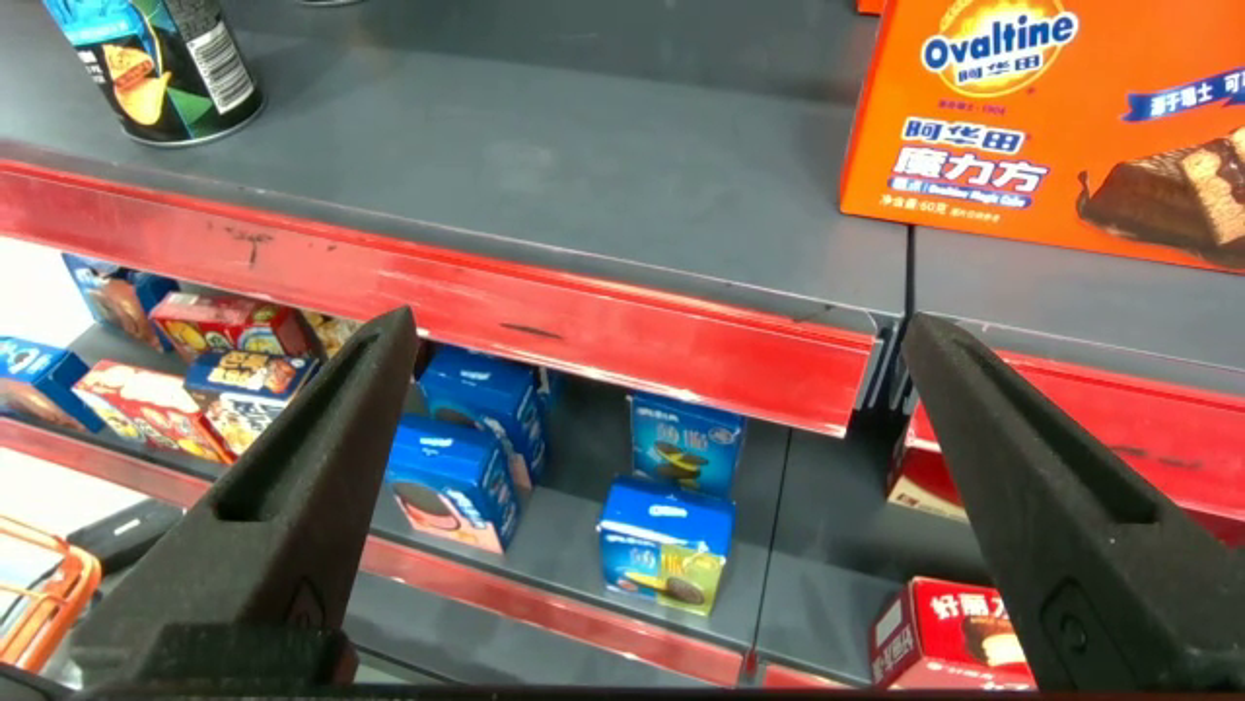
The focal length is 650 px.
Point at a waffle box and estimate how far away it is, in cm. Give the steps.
Pixel: (664, 526)
Edge pixels: (598, 526), (724, 560)
Span in the image = sqrt((724 - 598)^2 + (560 - 526)^2) = 131 px
Actual span ≈ 9.4 cm
Distance from the camera = focal length * actual span / span in the image = 650 * 9.4 / 131 = 46.6 cm
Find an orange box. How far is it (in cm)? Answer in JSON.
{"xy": [1047, 133], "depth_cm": 20.9}
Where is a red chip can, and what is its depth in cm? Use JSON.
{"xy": [152, 45], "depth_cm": 27.6}
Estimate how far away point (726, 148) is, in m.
0.29
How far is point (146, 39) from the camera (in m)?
0.27
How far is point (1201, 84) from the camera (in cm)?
18.7
